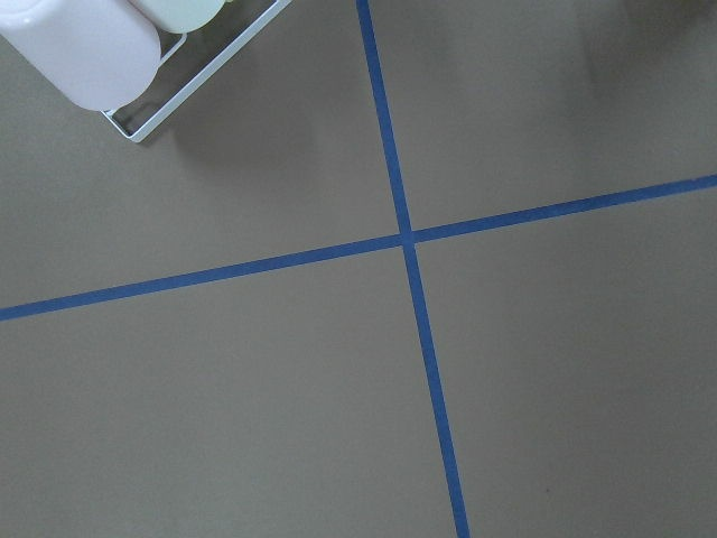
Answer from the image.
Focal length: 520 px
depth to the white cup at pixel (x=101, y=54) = 0.309 meters
